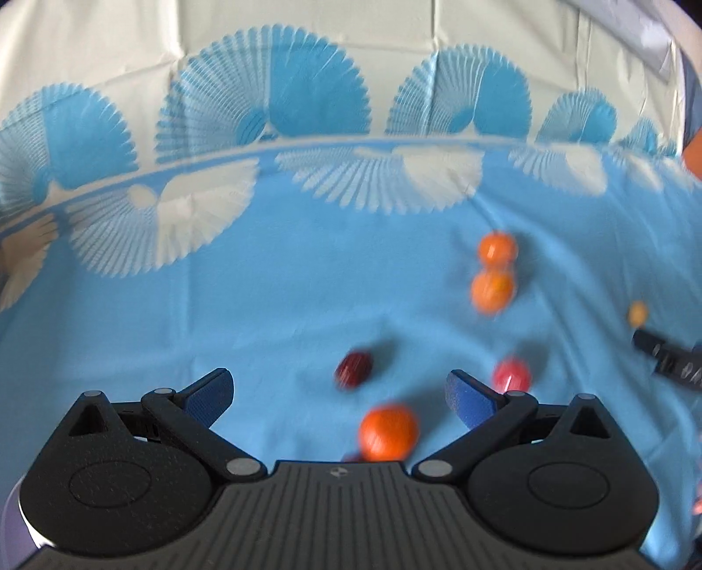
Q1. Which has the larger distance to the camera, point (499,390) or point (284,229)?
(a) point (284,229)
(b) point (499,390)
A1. a

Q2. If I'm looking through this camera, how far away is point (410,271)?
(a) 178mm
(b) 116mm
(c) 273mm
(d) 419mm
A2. c

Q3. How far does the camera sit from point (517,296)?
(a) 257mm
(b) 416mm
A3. a

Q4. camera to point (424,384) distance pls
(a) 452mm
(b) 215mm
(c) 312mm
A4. b

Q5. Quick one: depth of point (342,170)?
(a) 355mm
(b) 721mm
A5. a

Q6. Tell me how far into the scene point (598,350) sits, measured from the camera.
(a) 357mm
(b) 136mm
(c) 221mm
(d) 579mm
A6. c

